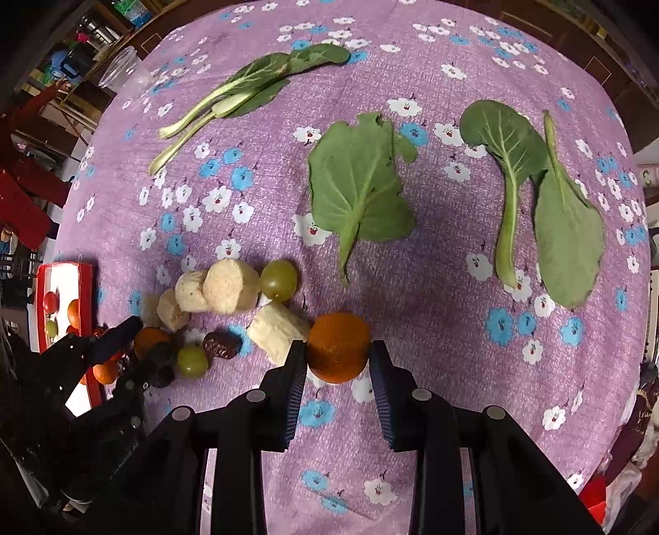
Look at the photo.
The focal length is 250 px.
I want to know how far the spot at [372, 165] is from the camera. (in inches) The range from the camera to the spot at [372, 165] is 5.8 inches.
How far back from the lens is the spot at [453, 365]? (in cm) From the lens, the spot at [453, 365] is about 14.9 centimetres away.
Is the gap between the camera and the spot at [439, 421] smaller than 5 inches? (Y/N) Y
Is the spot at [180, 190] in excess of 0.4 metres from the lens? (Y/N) N
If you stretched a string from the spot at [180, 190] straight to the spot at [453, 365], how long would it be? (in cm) Measured in 3D, the distance from the spot at [180, 190] to the spot at [453, 365] is 26.1 centimetres.
